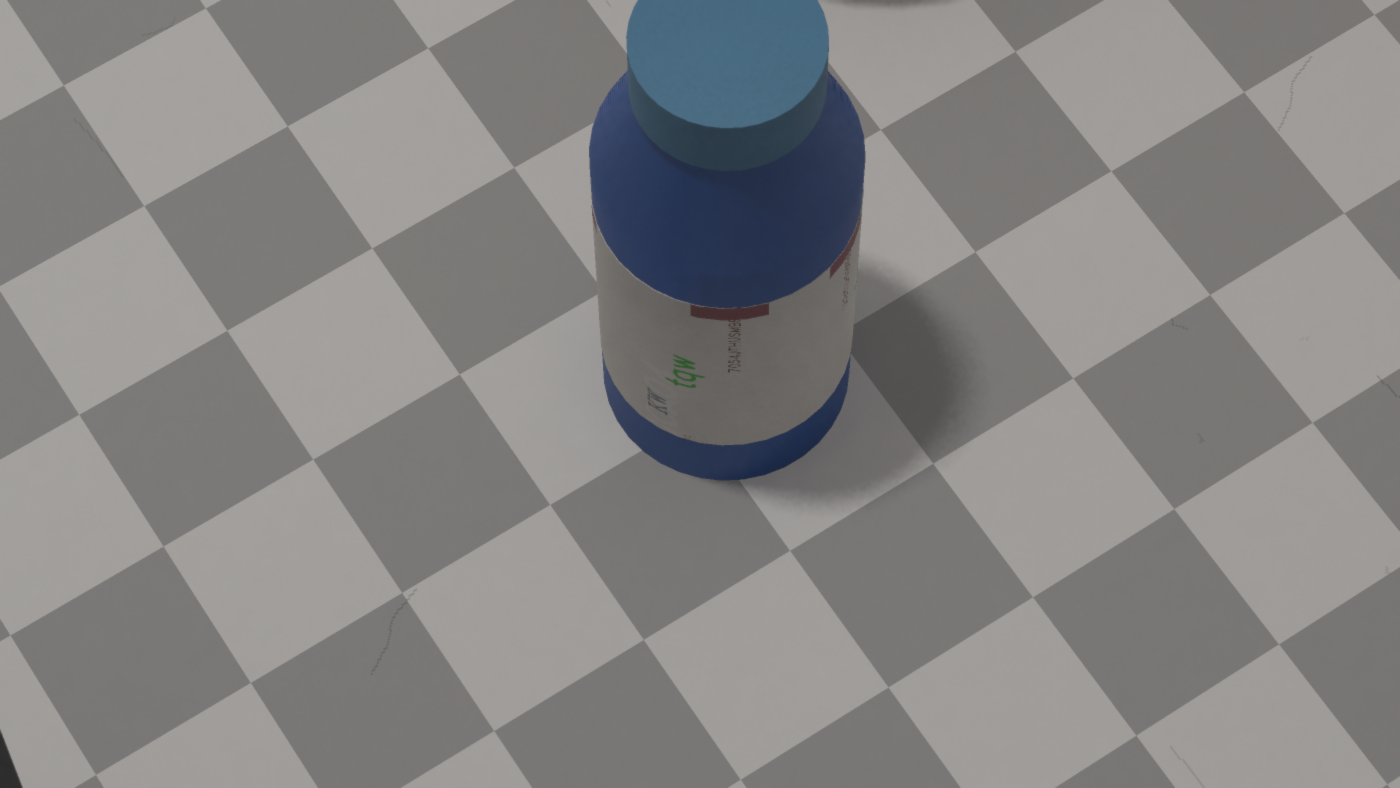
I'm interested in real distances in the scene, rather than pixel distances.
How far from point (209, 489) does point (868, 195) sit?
0.422 feet

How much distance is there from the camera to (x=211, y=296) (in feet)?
2.11

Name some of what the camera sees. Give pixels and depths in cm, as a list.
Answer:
- bottle (726,234): 55.0 cm

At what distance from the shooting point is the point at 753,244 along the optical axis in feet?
1.81

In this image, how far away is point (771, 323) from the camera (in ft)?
1.88

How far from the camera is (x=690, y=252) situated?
55.4cm

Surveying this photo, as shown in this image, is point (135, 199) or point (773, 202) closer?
point (773, 202)

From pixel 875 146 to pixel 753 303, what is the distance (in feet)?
0.32

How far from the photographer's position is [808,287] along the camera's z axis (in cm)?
56.9

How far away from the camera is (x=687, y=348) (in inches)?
22.88

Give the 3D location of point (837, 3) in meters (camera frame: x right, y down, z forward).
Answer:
(0.025, -0.072, 0.667)

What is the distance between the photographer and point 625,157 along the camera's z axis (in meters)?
0.55

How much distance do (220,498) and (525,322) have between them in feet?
0.20

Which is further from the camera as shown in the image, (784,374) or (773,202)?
(784,374)

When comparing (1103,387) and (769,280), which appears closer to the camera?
(769,280)

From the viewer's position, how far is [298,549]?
24.46 inches

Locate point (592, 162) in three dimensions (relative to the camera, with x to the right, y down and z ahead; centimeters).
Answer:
(-1.7, -3.6, 56.3)

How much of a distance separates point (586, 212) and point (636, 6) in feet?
0.38
